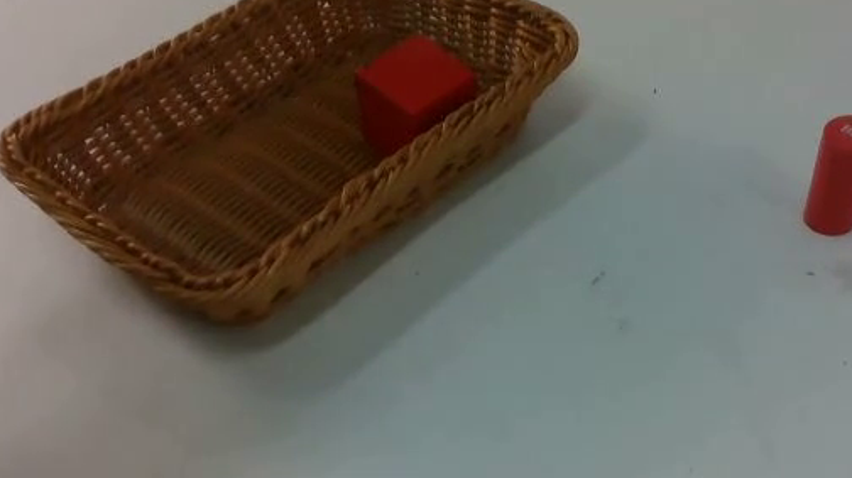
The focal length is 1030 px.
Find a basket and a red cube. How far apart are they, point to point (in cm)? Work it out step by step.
Basket: pixel (212, 166), depth ≈ 61.6 cm
Red cube: pixel (415, 85), depth ≈ 57.2 cm
Gap across the image ≈ 13.0 cm
Depth gap = 61.6 - 57.2 = 4.4 cm
Total distance = √(gap across the image² + depth gap²) = √(13.0² + 4.4²) = 13.7 cm
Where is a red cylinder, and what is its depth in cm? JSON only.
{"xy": [849, 137], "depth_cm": 53.3}
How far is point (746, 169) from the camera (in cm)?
61.5
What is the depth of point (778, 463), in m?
0.475
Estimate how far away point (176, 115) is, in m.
0.615
